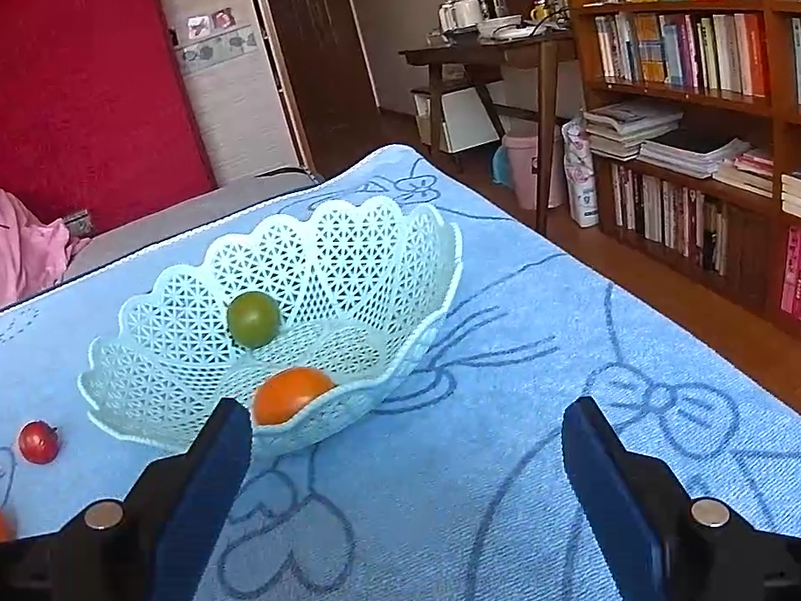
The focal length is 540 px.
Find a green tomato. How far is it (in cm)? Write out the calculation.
Location: (253, 318)
Edge pixels: (254, 291), (254, 349)
Size in pixels = 349 - 291 = 58 px
Actual size ≈ 3.6 cm
Depth = focal length × actual size / size in pixels = 540 × 3.6 / 58 = 33.5 cm
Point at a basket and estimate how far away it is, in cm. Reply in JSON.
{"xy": [321, 248], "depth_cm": 35.9}
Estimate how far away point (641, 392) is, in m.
0.225
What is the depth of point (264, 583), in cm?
18.0
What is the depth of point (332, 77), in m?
5.323
